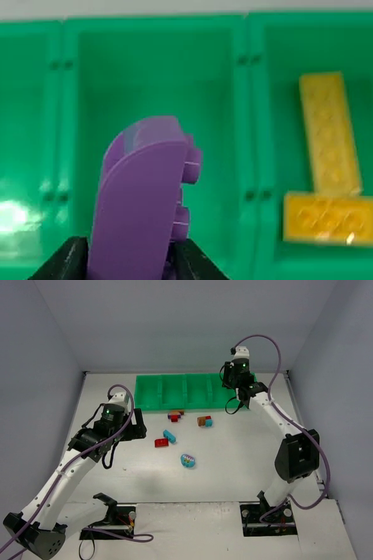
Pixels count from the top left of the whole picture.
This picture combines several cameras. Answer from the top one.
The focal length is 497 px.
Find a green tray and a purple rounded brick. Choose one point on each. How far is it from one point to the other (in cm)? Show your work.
Green tray: pixel (64, 43), depth ≈ 32.4 cm
Purple rounded brick: pixel (139, 231), depth ≈ 12.1 cm
Offset in the image plane ≈ 11.1 cm
Depth offset = 32.4 - 12.1 = 20.3 cm
Total distance = √(offset in the image plane² + depth offset²) = √(11.1² + 20.3²) = 23.1 cm
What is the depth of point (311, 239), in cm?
33.6
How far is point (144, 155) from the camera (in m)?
0.117
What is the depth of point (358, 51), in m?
0.345
